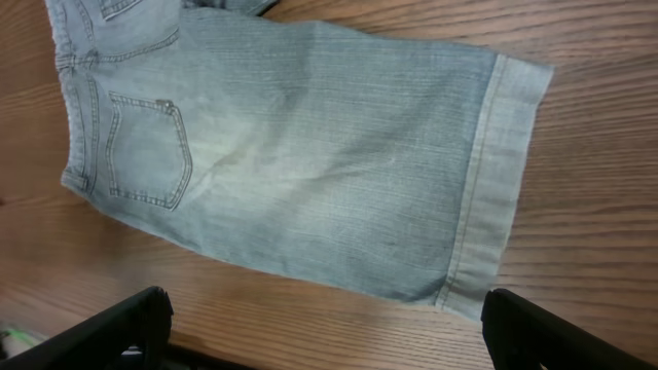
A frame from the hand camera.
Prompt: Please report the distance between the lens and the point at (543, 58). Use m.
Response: Roughly 0.219 m from the viewpoint.

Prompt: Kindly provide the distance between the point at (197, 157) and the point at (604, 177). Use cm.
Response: It comes to 35.7 cm.

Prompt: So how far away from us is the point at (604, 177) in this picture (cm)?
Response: I'd say 21.6 cm.

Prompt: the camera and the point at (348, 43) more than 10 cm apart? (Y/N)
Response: Y

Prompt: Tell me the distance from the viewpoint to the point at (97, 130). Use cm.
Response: Estimated at 43.5 cm.

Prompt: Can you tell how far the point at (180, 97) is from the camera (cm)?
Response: About 36.2 cm from the camera.

